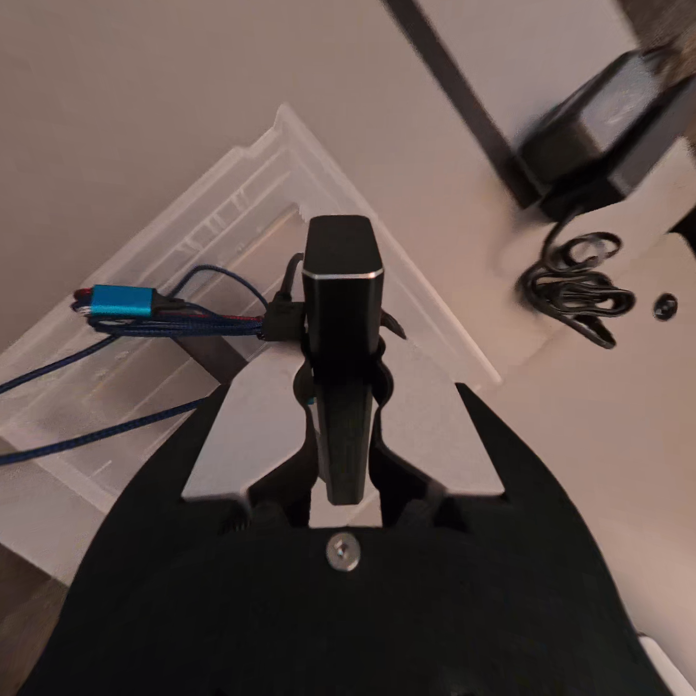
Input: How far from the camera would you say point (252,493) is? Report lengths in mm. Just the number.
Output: 64
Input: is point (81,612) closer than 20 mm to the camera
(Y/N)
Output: N
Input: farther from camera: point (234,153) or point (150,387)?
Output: point (150,387)
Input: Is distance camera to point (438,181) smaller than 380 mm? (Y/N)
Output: Y
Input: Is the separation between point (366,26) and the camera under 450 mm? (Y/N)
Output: Y
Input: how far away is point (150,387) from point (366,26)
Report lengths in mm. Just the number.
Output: 365
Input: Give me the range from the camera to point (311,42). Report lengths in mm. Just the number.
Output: 243
